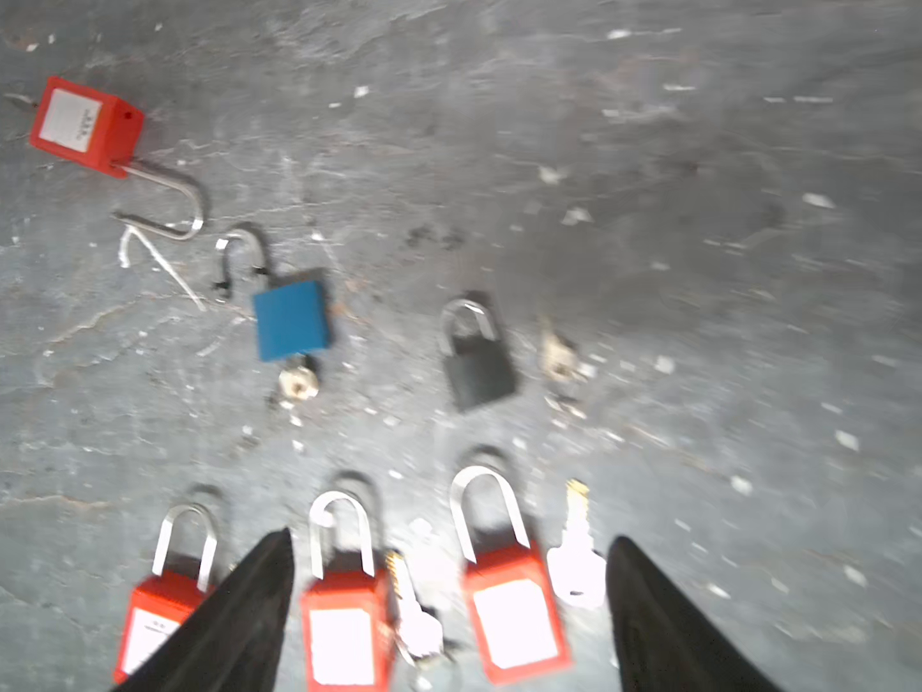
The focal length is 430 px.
If the red plastic-bodied padlock at column 506, row 586 were moved halfway toward the blue padlock at column 290, row 310, would it then be right of the blue padlock at column 290, row 310 in the camera's view? yes
Looking at a see-through print of this image from the printed side, is the red plastic-bodied padlock at column 506, row 586 to the left or right of the blue padlock at column 290, row 310? right
